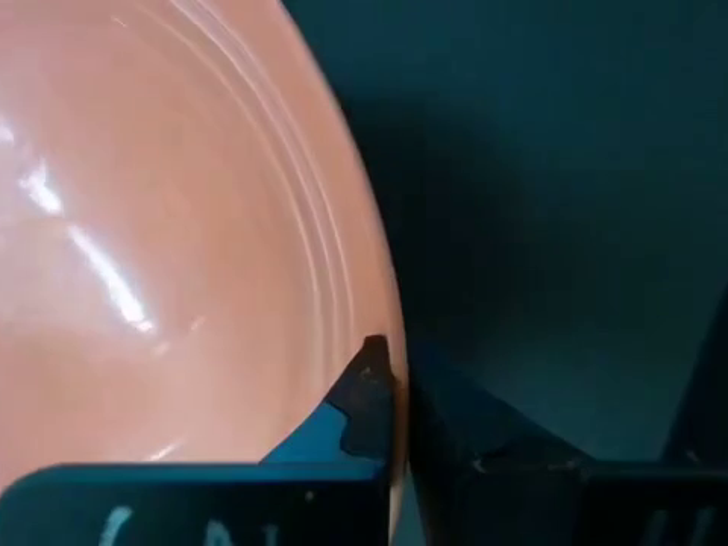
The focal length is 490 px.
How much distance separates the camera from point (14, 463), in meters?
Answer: 0.17
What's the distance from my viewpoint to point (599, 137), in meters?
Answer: 0.16
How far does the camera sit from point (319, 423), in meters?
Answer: 0.07
